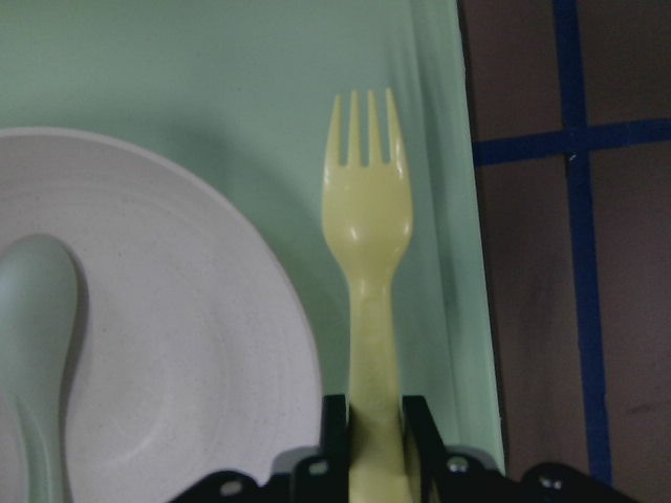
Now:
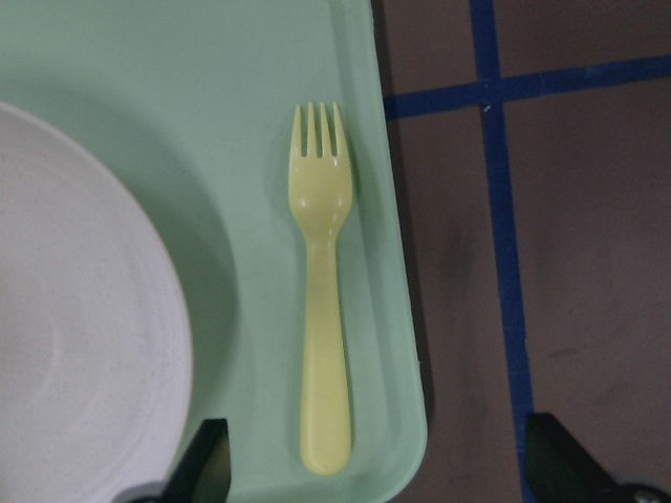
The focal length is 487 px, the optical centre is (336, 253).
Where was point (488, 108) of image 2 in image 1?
[573, 157]
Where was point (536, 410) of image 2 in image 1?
[612, 467]
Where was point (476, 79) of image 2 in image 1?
[562, 127]
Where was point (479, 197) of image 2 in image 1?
[562, 247]
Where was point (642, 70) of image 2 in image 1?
out of view
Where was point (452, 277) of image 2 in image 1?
[532, 328]
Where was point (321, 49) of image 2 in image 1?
[406, 95]
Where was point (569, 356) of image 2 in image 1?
[649, 412]
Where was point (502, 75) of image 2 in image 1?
[589, 124]
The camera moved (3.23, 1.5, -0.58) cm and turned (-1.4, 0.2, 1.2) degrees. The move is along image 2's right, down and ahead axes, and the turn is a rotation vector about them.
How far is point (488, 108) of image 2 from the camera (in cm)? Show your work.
Match in image 1: (573, 157)
Lens distortion: small
With the camera's turn undone = (573, 157) rotated by (1.4, -0.2, -1.2) degrees = (570, 140)
Parallax in x = 570 - 488 = 82 px
Pixels from centre = 570 - 336 = 234 px
Depth = (focal length * move right - pixels from centre * move ahead) / parallax = (487 * 3.23 - 234 * (-0.58)) / 82 = (1573.01 - (-135.72)) / 82 = 1708.73 / 82 = 20.8 cm
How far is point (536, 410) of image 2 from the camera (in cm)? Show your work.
Match in image 1: (612, 467)
Lens distortion: small
With the camera's turn undone = (612, 467) rotated by (1.4, -0.2, -1.2) degrees = (611, 447)
Parallax in x = 611 - 536 = 75 px
Pixels from centre = 611 - 336 = 275 px
Depth = (focal length * move right - pixels from centre * move ahead) / parallax = (487 * 3.23 - 275 * (-0.58)) / 75 = (1573.01 - (-159.5)) / 75 = 1732.51 / 75 = 23.1 cm
